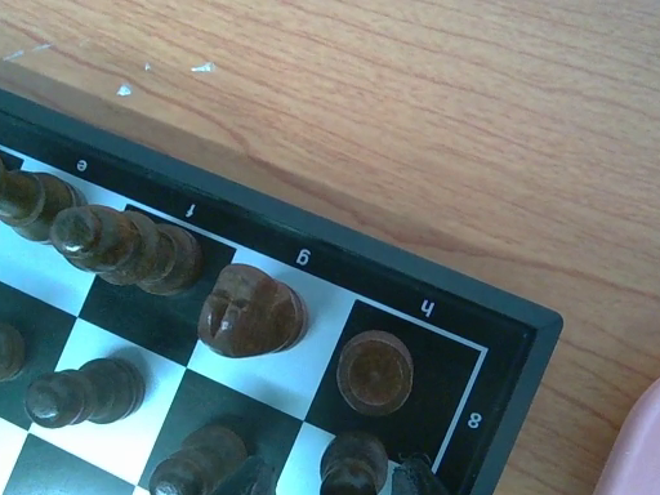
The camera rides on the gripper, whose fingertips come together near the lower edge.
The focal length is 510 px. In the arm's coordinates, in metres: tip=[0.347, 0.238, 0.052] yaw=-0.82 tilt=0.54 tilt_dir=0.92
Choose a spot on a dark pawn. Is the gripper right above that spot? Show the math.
Dark pawn: at (101, 392)
Going straight down, the gripper lands at: (337, 487)
Offset right in the image ≈ -0.052 m
Offset up in the image ≈ 0.016 m
Image right, in the arm's axes = (cos(yaw), sin(yaw)) = (cos(-0.82), sin(-0.82)) = (0.682, -0.731)
Image up, in the arm's axes = (-sin(yaw), cos(yaw)) = (0.731, 0.682)
Move = offset right × image right + offset up × image up = -0.052 × (0.682, -0.731) + 0.016 × (0.731, 0.682) = (-0.024, 0.049) m
New position = tip + move = (0.347, 0.238) + (-0.024, 0.049) = (0.323, 0.287) m
Distance to move = √((-0.024)² + 0.049²) = 0.055 m
Lined up (within 0.02 m)? 0.055 ≥ 0.02, so no
